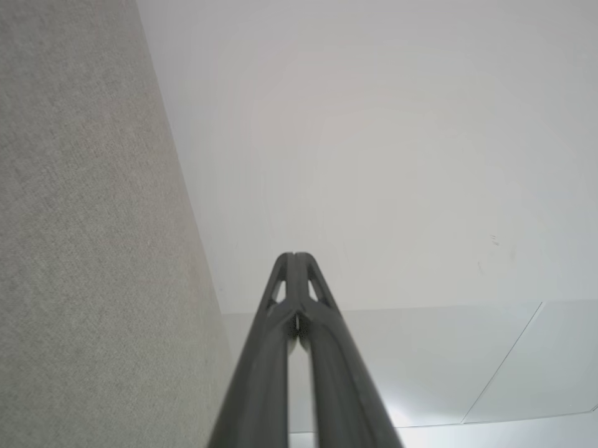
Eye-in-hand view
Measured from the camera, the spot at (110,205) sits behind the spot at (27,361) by 70 millimetres.
